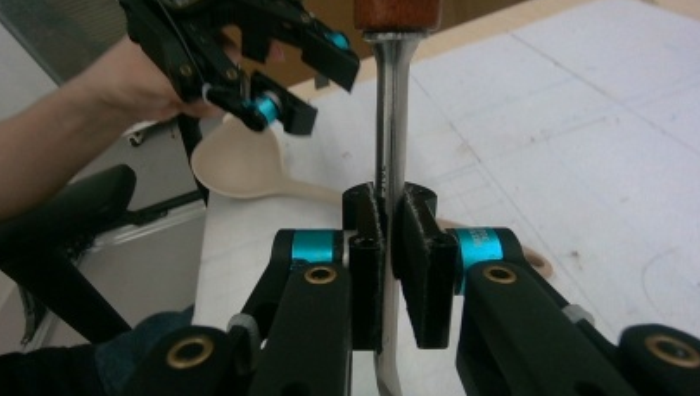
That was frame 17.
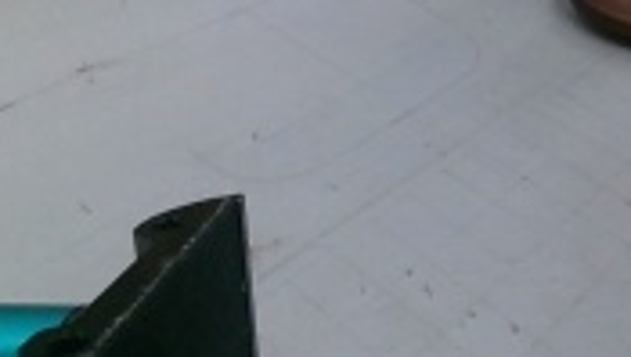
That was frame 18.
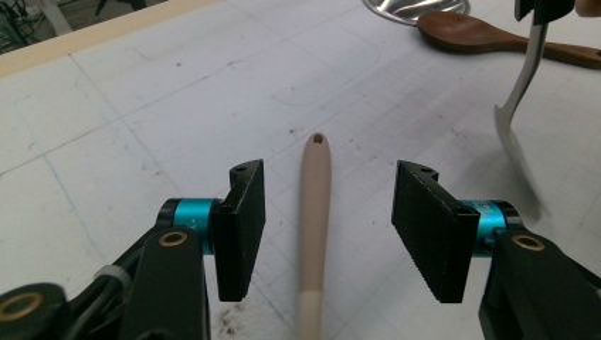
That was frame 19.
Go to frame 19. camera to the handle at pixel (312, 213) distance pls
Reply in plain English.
I'd estimate 0.206 meters.
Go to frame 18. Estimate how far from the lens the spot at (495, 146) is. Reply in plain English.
Roughly 0.305 meters.
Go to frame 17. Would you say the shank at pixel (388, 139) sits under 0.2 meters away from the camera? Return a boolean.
True
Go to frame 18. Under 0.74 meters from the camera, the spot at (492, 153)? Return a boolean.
True
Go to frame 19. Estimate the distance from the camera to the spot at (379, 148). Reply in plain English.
Somewhere near 0.264 meters.
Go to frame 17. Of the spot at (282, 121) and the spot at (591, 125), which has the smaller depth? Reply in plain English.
Looks like the spot at (282, 121).
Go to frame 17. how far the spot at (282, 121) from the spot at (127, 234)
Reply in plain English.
My estimate is 1.567 meters.
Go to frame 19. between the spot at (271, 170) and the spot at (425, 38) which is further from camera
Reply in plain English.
The spot at (425, 38), I'd say.
